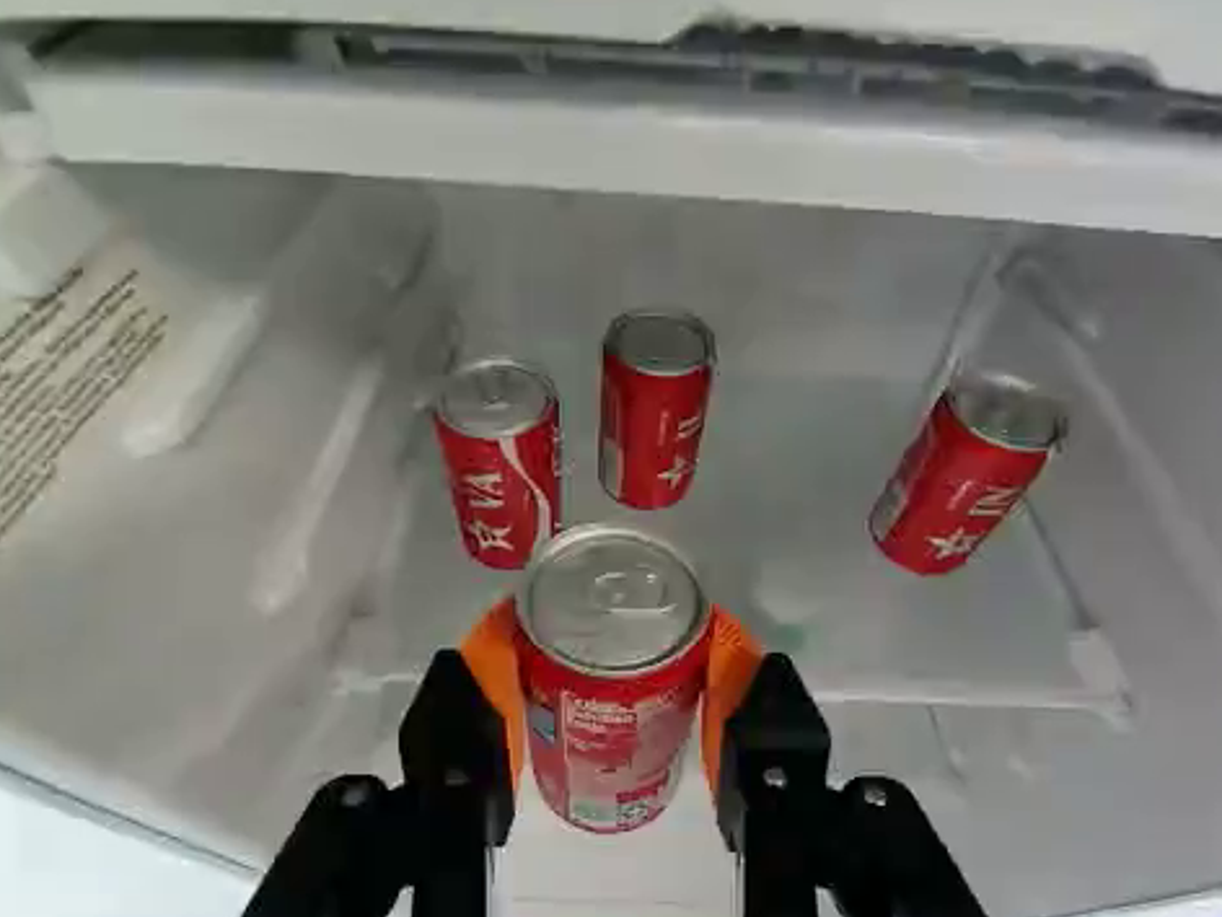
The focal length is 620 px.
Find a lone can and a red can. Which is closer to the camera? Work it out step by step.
Lone can: at (959, 485), depth ≈ 29.1 cm
Red can: at (614, 721), depth ≈ 16.5 cm
Depths: 16.5 < 29.1
Closer to the camera: red can
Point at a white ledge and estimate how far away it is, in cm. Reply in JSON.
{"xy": [674, 174], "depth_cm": 12.2}
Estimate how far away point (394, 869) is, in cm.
11.5
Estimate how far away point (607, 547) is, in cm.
17.7
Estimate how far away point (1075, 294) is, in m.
0.346
